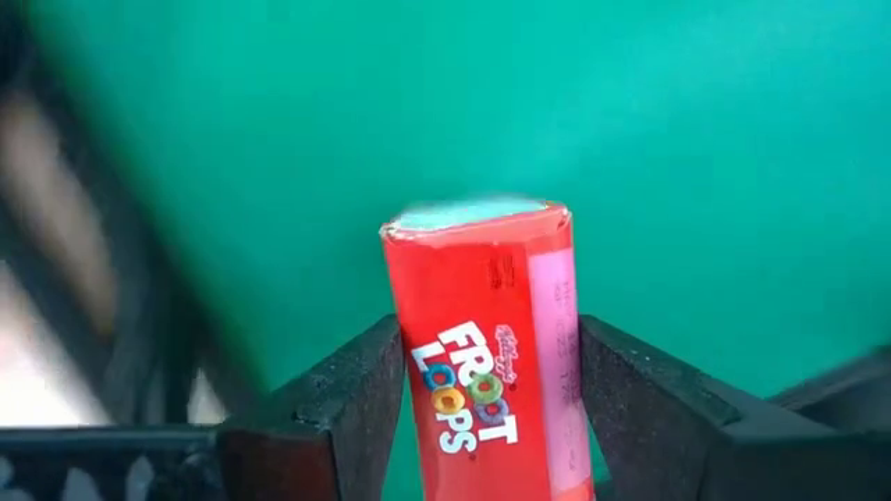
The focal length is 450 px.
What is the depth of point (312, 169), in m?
0.237
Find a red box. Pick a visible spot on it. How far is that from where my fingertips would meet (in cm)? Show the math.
Where the fingertips would meet: at (491, 333), depth ≈ 11.0 cm
Red box: at (481, 265), depth ≈ 9.1 cm
Ahead = object depth − fingertip depth = 9.1 − 11.0 = -1.9 cm
Right of the fingertips ≈ -0.4 cm
Down from the fingertips ≈ -1.7 cm
Total distance = √(ahead² + right² + down²) = √((-1.9)² + (-0.4)² + (-1.7)²) = 2.6 cm
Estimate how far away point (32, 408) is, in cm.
25.1
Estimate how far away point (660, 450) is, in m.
0.069
